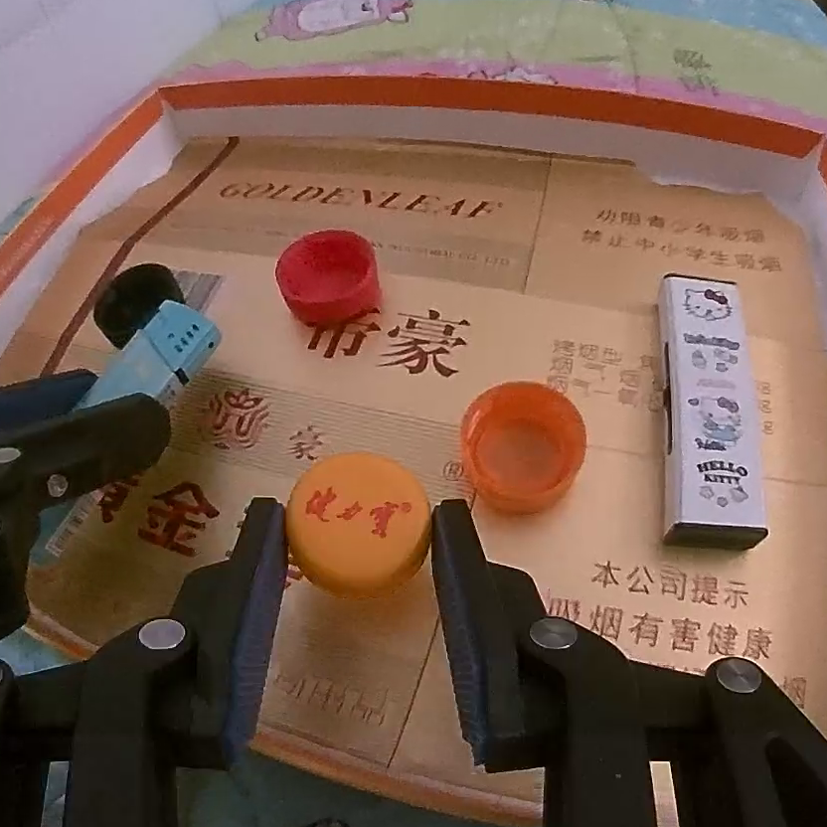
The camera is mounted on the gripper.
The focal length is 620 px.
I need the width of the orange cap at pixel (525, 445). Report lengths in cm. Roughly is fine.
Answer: 3 centimeters or so.
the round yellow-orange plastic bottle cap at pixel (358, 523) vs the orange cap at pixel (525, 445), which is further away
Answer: The orange cap is the more distant one.
